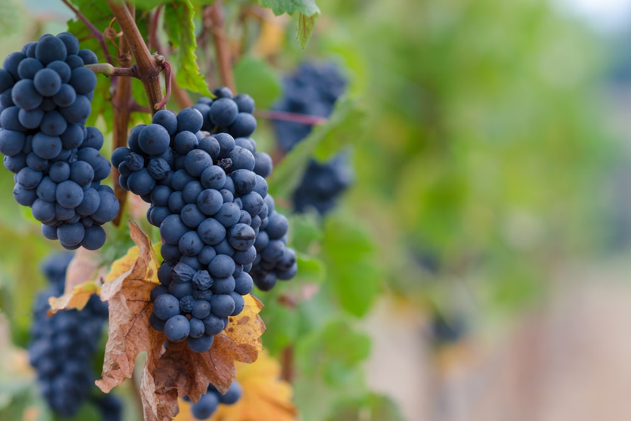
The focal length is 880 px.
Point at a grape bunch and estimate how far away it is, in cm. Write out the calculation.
Location: (206, 217)
Endpoints: (191, 107), (210, 346)
Span in the image = sqrt((210 - 191)**2 + (346 - 107)**2) = 240 px
True span ~ 12.1 cm
Distance = focal length * true span / span in the image = 880 * 12.1 / 240 = 44.4 cm
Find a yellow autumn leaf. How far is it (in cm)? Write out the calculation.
Location: (79, 281)
Endpoints: (49, 315), (98, 252)
Span in the image = sqrt((98 - 49)**2 + (315 - 252)**2) = 80 px
True span ~ 4.8 cm
Distance = focal length * true span / span in the image = 880 * 4.8 / 80 = 52.8 cm
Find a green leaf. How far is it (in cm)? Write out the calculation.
Location: (313, 143)
Endpoints: (270, 191), (357, 106)
Span in the image = sqrt((357 - 270)**2 + (191 - 106)**2) = 122 px
True span ~ 8.7 cm
Distance = focal length * true span / span in the image = 880 * 8.7 / 122 = 62.8 cm
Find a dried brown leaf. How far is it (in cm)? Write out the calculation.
Location: (129, 311)
Endpoints: (118, 384), (137, 225)
Span in the image = sqrt((137 - 118)**2 + (384 - 225)**2) = 160 px
True span ~ 8.3 cm
Distance = focal length * true span / span in the image = 880 * 8.3 / 160 = 45.7 cm
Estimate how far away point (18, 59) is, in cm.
42.7
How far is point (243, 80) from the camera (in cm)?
70.1
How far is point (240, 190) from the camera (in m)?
0.45
